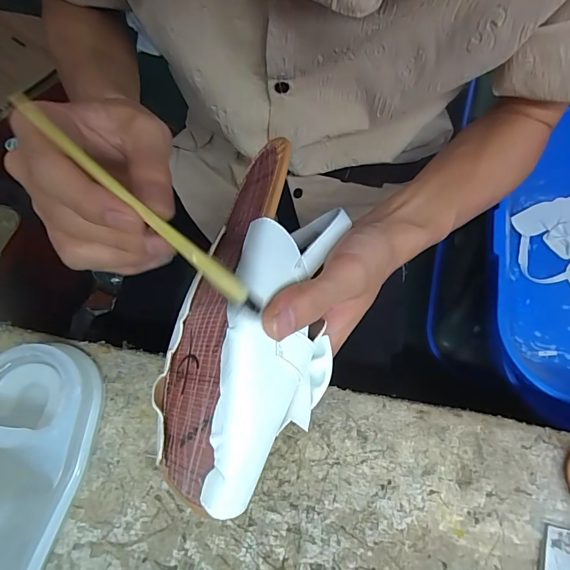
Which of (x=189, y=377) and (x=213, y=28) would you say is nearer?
(x=189, y=377)

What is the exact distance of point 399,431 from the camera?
0.334m

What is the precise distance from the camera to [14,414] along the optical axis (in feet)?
0.993

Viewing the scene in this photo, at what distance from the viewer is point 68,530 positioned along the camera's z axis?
0.299m

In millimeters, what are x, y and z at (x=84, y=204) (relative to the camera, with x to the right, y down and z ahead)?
(-83, -33, 165)

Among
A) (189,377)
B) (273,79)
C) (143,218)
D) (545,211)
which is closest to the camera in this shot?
(143,218)

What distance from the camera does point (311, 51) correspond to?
0.314m

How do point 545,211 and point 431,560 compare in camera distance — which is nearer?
point 431,560

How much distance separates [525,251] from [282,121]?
61.7cm

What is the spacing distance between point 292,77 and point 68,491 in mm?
379

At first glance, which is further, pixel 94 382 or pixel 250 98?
pixel 250 98

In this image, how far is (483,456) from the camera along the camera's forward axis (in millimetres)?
329

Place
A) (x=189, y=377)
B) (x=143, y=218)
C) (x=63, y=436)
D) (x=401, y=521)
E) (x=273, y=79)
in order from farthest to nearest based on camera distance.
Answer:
(x=273, y=79) → (x=401, y=521) → (x=63, y=436) → (x=189, y=377) → (x=143, y=218)

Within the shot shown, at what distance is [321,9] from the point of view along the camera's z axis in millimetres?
288

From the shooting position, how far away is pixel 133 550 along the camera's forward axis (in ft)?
0.977

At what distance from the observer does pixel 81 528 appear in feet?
0.986

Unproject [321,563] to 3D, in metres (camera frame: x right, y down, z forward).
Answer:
(0.028, 0.211, 0.301)

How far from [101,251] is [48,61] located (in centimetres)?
95.8

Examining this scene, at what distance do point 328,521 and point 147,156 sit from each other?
0.956ft

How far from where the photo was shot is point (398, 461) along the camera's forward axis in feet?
1.069

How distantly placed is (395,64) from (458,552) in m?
0.384

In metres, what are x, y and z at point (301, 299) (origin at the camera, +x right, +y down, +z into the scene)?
(0.009, 0.008, 0.207)

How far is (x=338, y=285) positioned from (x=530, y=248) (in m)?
0.731
